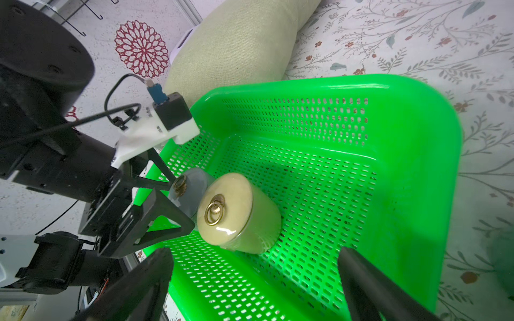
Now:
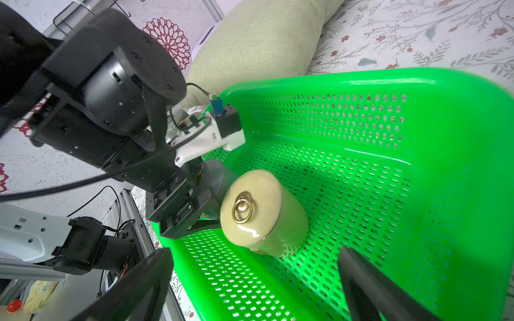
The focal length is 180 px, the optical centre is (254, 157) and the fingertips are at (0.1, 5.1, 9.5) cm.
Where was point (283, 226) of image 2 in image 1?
[260, 224]
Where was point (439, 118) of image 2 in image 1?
[395, 119]
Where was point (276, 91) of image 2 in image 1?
[254, 95]
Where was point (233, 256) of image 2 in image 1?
[218, 258]
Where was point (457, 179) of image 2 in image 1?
[411, 172]
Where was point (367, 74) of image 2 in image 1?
[334, 80]
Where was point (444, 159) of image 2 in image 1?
[401, 154]
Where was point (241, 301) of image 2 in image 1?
[227, 300]
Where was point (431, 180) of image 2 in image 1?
[393, 173]
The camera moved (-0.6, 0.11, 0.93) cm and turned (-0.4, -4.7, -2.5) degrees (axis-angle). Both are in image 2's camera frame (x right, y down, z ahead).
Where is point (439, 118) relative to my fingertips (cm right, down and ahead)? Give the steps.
In image 1: (395, 119)
Lens distortion: small
Corrected for the turn = (395, 119) rotated by (0.4, 4.7, 2.5) degrees = (422, 122)
Shift in x = 422 − 439 = -17 px
Pixels from centre = 422 − 254 = 168 px
Depth = (focal length × move right − pixels from centre × move ahead) ÷ shift = (180 × (-0.6) − 168 × 0.93) ÷ (-17) = (-108 − 156.24) ÷ (-17) = -264.24 ÷ (-17) = 15.5 cm
Right of the camera ≈ 16.0 cm
Down from the camera ≈ -3.1 cm
Offset = (right, down, depth) − fingertips = (16.0, -3.1, 15.5) − (0.1, 5.1, 9.5) = (15.9, -8.2, 6.0) cm
Is that point where the fingertips would close? no
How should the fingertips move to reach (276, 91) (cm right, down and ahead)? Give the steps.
In image 1: (254, 95)
Lens distortion: small
Corrected for the turn = (254, 95) rotated by (0.4, 4.7, 2.5) degrees = (272, 94)
Shift in x = 272 − 276 = -4 px, too small to triangulate
Depth ≈ 27.1 cm
Right of the camera ≈ 3.2 cm
Down from the camera ≈ -9.3 cm
Offset = (right, down, depth) − fingertips = (3.2, -9.3, 27.1) − (0.1, 5.1, 9.5) = (3.1, -14.4, 17.6) cm
Is that point where the fingertips would close? no
